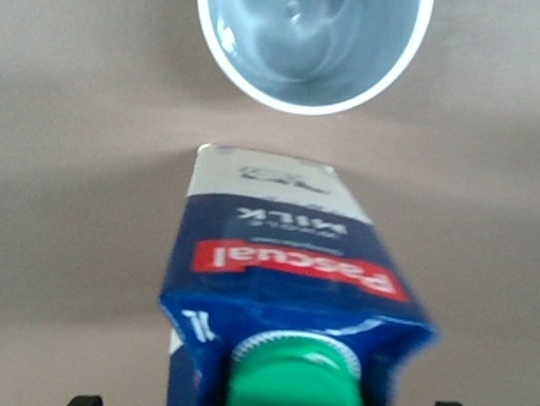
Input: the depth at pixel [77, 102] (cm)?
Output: 29.3
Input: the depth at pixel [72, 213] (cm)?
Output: 30.9
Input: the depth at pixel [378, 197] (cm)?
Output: 31.6
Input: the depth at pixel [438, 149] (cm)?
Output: 31.0
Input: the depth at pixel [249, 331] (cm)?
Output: 13.8
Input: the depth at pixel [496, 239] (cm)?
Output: 32.6
